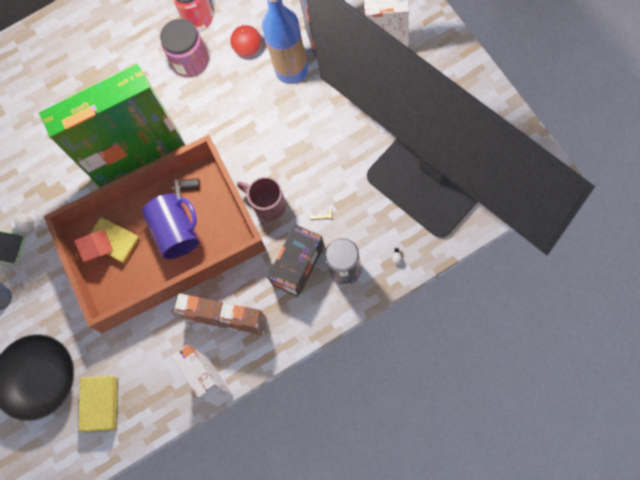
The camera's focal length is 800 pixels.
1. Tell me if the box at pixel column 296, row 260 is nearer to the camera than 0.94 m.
no
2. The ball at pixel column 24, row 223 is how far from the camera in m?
~1.69 m
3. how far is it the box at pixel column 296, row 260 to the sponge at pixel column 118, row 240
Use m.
~0.39 m
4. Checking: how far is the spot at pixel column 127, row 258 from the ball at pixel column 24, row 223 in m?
~0.23 m
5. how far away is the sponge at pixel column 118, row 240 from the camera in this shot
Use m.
~1.67 m
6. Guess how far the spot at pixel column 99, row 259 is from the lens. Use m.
~1.69 m
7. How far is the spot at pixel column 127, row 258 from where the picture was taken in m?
~1.67 m
